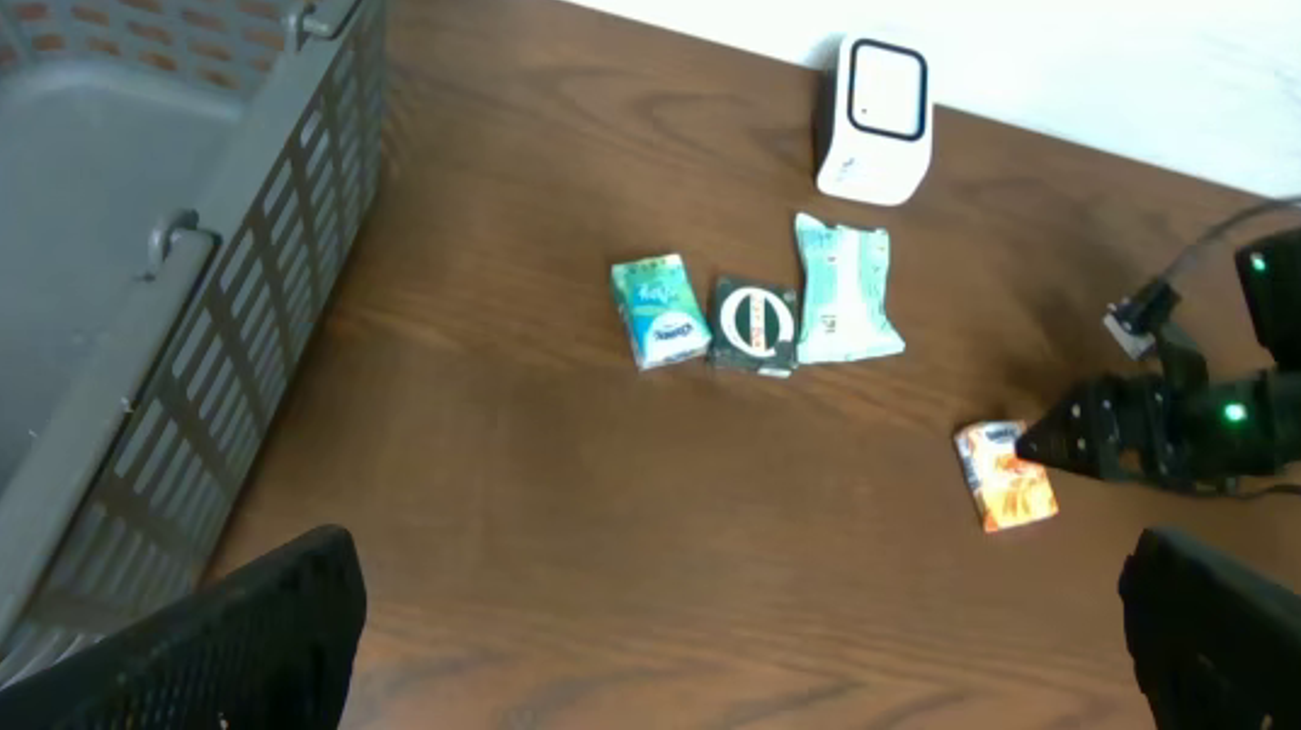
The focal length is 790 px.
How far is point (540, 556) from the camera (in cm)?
48.1
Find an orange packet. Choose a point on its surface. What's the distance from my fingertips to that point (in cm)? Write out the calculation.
Where the fingertips would meet: at (727, 574), depth: about 9.5 cm
Orange packet: at (1008, 483), depth: about 58.5 cm
Ahead = object depth - fingertip depth = 58.5 - 9.5 = 49.0 cm
Right of the fingertips: about 20.4 cm
Down from the fingertips: about 10.7 cm
Straight-line distance = sqrt(ahead^2 + right^2 + down^2) = sqrt(49.0^2 + 20.4^2 + 10.7^2) = 54.1 cm
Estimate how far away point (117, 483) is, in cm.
25.4
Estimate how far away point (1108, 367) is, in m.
0.689
